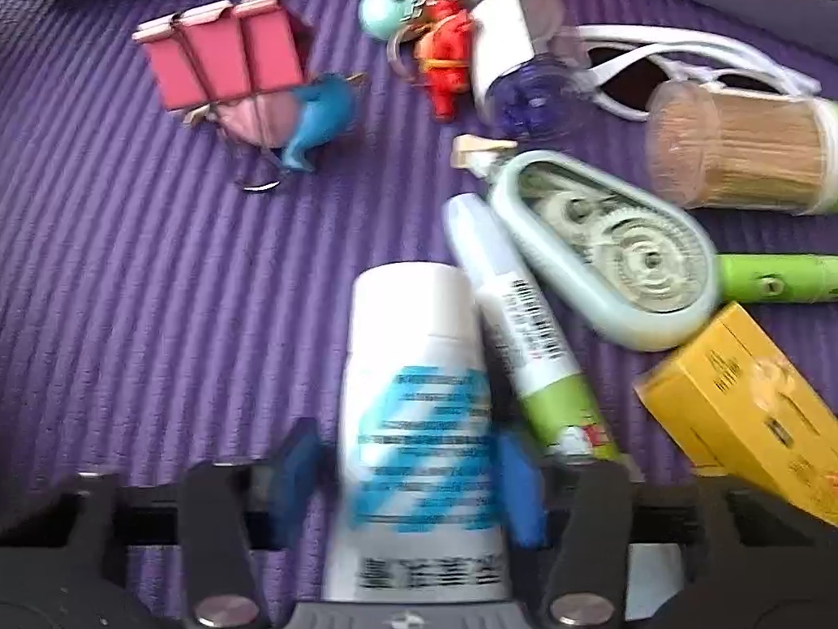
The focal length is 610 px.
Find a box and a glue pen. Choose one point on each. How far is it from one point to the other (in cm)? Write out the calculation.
Box: at (728, 396), depth ≈ 14.1 cm
Glue pen: at (553, 392), depth ≈ 15.6 cm
Offset in the image plane ≈ 4.5 cm
Depth offset = 15.6 - 14.1 = 1.5 cm
Total distance = √(offset in the image plane² + depth offset²) = √(4.5² + 1.5²) = 4.7 cm
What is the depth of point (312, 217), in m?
0.199
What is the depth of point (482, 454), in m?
0.139
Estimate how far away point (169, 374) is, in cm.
17.6
